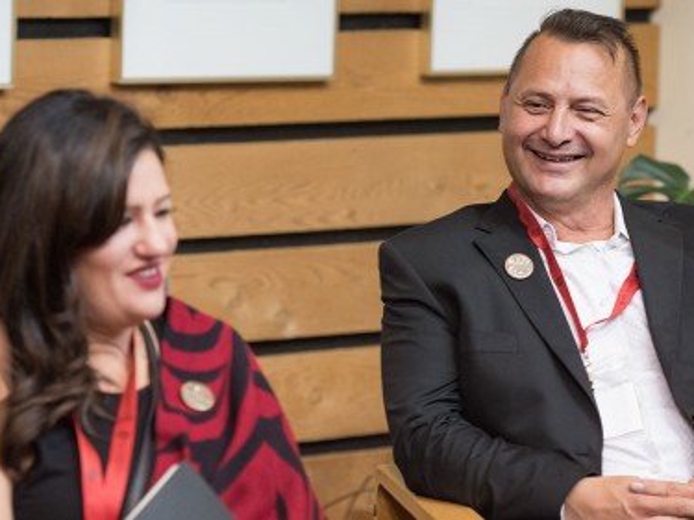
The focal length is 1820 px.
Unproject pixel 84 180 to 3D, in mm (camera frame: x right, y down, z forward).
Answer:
(-335, -102, 2326)

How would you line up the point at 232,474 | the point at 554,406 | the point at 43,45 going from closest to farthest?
the point at 232,474
the point at 554,406
the point at 43,45

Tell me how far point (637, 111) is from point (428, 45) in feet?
3.28

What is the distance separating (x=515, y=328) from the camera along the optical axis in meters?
3.10

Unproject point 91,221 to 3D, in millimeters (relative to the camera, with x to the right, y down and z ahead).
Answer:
(-328, -50, 2342)

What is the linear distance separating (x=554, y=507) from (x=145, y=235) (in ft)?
3.02

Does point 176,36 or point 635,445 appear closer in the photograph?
point 635,445

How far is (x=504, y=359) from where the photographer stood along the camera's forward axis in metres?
3.07

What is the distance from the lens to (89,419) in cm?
241

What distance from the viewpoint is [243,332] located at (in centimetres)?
419

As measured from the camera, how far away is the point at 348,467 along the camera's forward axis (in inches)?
172

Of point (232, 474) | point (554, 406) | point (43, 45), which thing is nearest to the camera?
point (232, 474)

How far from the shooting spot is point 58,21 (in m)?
3.94

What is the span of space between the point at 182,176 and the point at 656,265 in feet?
4.15

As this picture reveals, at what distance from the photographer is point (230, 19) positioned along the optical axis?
4.04 m

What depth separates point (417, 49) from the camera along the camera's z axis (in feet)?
14.2

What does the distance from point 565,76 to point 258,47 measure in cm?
105

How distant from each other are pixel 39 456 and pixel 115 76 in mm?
1668

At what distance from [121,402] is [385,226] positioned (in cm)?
194

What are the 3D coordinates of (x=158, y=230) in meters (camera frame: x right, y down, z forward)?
(-0.25, -0.04, 2.39)

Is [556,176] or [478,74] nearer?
[556,176]

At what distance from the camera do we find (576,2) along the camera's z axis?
439cm

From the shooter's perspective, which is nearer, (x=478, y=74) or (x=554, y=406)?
(x=554, y=406)
